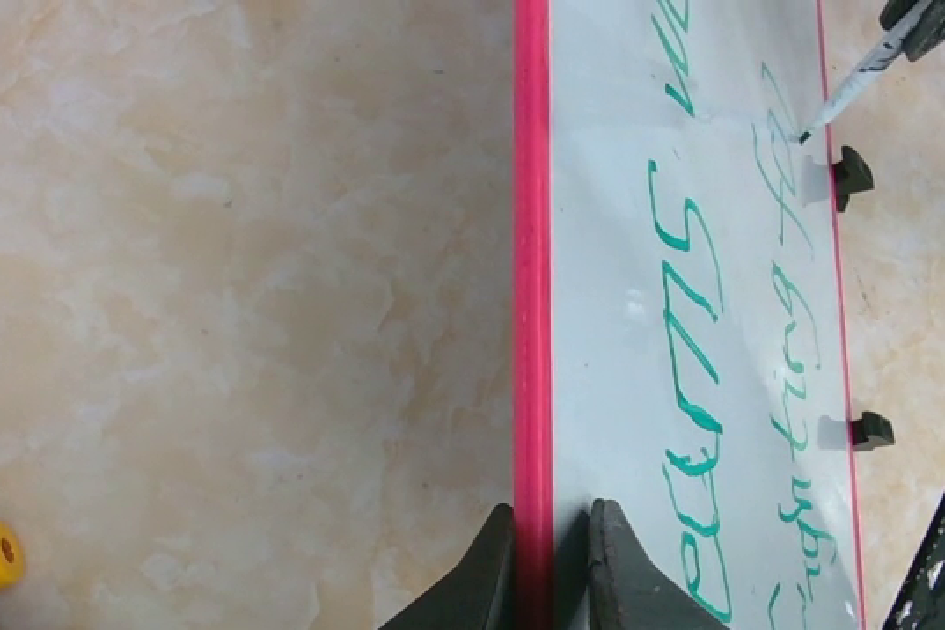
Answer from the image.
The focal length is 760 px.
Operator: Moving the marker at (x=882, y=57) toward the whiteboard at (x=701, y=382): is that a move to the left or to the right in this view?
Robot: Left.
Operator: In the photo, compared with the marker at (x=882, y=57), is the whiteboard at (x=701, y=382) down or up?
Robot: Down.
Operator: Is the marker at (x=882, y=57) closer to the camera or farther from it than the whiteboard at (x=701, y=382)?
Robot: Farther.
